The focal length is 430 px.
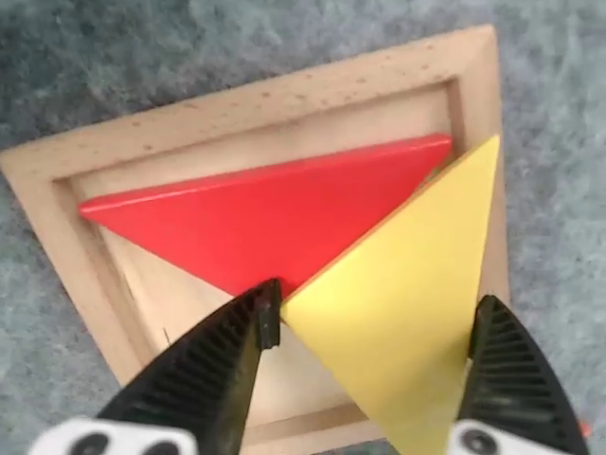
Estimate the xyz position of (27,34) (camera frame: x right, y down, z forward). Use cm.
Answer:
(-6.5, -4.5, 10.3)

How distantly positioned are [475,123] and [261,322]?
0.246 feet

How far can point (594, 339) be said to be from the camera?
0.15 meters

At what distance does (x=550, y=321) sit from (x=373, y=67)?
107 millimetres

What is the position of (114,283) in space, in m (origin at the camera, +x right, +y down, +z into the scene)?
(-0.054, 0.018, 0.126)

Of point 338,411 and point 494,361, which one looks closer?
point 494,361

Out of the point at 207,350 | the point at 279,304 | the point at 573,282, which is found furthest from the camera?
the point at 573,282

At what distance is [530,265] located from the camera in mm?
138

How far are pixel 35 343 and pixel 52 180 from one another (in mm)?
60

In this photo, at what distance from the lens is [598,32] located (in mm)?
112

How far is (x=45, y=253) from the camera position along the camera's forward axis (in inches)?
4.94

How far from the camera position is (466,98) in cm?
10.8

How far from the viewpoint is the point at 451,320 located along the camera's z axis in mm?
116

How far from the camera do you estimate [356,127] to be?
11.5cm

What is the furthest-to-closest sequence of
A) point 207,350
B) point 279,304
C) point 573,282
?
1. point 573,282
2. point 279,304
3. point 207,350

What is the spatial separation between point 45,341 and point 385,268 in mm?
109

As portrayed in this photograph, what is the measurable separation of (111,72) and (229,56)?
0.097ft

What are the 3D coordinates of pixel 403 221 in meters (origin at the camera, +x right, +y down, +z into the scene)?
(0.027, 0.000, 0.108)

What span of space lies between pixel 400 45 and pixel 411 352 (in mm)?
80

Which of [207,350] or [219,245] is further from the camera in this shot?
[219,245]

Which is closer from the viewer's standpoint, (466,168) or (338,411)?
(466,168)

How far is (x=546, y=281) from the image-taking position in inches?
5.53

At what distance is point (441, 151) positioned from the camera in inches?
4.37
